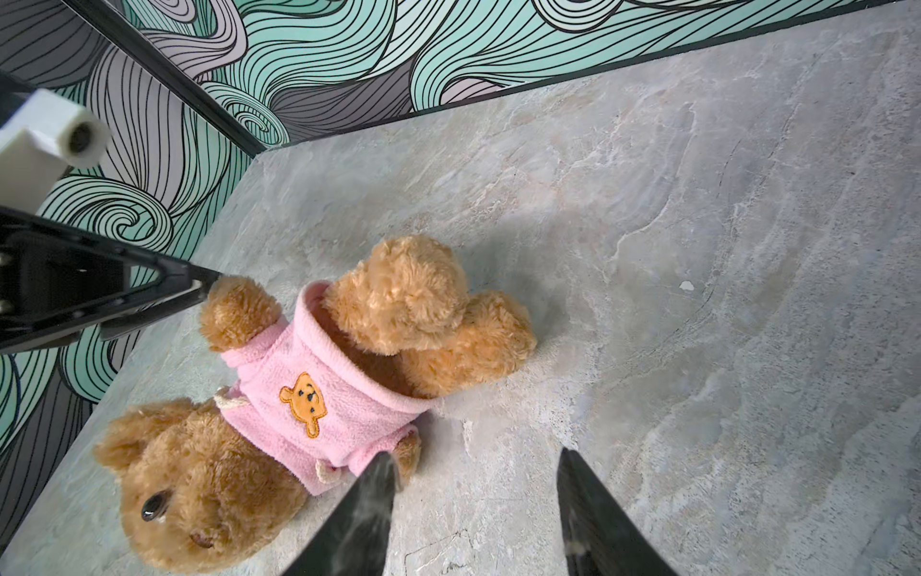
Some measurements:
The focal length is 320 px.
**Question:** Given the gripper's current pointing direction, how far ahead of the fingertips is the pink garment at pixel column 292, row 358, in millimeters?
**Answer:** 109

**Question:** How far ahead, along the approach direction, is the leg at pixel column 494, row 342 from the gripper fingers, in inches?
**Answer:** 4.1

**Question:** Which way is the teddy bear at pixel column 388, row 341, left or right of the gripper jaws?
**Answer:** left

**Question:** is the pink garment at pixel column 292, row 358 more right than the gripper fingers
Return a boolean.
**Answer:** False

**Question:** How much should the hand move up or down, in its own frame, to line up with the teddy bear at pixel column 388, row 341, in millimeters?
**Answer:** down: 28

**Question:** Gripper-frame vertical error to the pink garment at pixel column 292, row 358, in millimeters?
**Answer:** down: 50

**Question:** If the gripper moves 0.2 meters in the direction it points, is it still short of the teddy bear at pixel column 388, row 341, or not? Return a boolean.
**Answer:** False

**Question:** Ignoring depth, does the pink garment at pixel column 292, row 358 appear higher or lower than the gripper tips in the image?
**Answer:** Higher

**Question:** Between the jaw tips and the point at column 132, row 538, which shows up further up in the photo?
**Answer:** The jaw tips

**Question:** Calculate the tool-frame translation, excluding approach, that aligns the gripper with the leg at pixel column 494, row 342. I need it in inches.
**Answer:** right: 0.6 and down: 1.4

